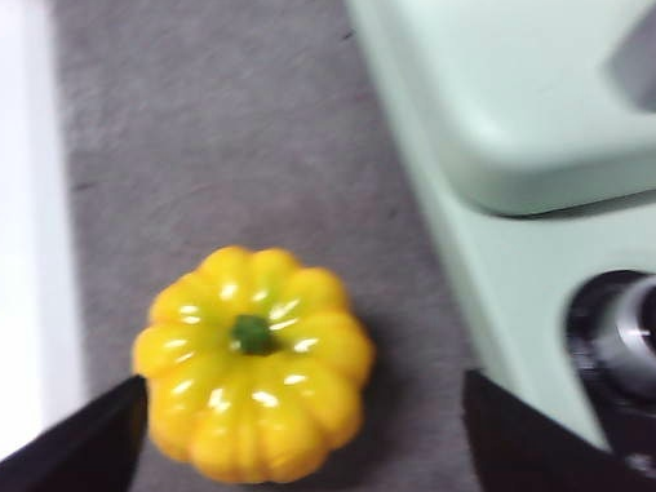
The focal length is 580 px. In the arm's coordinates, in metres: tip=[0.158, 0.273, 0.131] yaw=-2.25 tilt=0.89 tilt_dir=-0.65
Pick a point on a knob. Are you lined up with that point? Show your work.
Knob: pixel (651, 331)
Where the gripper would land if lowered straight down: (311, 450)
Gap right in the picture ≈ 0.095 m
Gap up in the picture ≈ 0.028 m
Picture right, in the arm's axes = (cos(yaw), sin(yaw)) = (cos(-2.25), sin(-2.25)) = (-0.628, -0.778)
Picture up, in the arm's axes = (-sin(yaw), cos(yaw)) = (0.778, -0.628)
Move = gap right × picture right + gap up × picture up = 0.095 × (-0.628, -0.778) + 0.028 × (0.778, -0.628) = (-0.038, -0.091) m
Goal = tip + move = (0.158, 0.273) + (-0.038, -0.091) = (0.120, 0.182) m
Distance to move = √((-0.038)² + (-0.091)²) = 0.099 m
Lined up (within 0.02 m)? 0.099 ≥ 0.02, so no
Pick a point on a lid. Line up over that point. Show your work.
Lid: pixel (508, 38)
Where the gripper would land if lowered straight down: (311, 450)
Gap right in the picture ≈ 0.065 m
Gap up in the picture ≈ 0.125 m
Picture right, in the arm's axes = (cos(yaw), sin(yaw)) = (cos(-2.25), sin(-2.25)) = (-0.628, -0.778)
Picture up, in the arm's axes = (-sin(yaw), cos(yaw)) = (0.778, -0.628)
Move = gap right × picture right + gap up × picture up = 0.065 × (-0.628, -0.778) + 0.125 × (0.778, -0.628) = (0.056, -0.129) m
Goal = tip + move = (0.158, 0.273) + (0.056, -0.129) = (0.214, 0.144) m
Distance to move = √(0.056² + (-0.129)²) = 0.141 m
Lined up before moving (within 0.02 m)? 0.141 ≥ 0.02, so no
